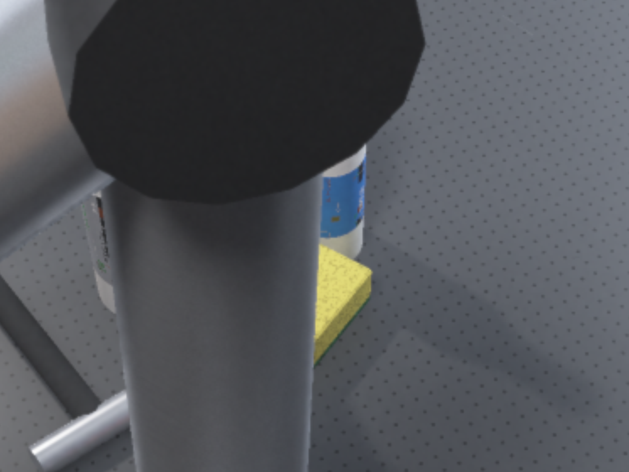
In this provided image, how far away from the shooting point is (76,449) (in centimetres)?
110.4

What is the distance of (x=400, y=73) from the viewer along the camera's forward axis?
0.44 m

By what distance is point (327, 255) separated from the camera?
1.20 metres

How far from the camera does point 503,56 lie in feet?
4.58

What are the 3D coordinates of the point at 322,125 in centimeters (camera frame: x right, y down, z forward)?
(0.3, -3.4, 45.1)

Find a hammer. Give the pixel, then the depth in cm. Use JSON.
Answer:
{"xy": [59, 378], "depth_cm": 113.8}

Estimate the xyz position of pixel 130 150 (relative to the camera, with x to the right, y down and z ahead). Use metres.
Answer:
(-0.054, -0.025, 0.435)

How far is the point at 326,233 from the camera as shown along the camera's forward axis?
120.1 centimetres

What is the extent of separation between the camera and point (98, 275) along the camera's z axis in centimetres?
118.3

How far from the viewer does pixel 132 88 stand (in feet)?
1.37

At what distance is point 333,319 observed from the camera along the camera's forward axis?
115.7cm
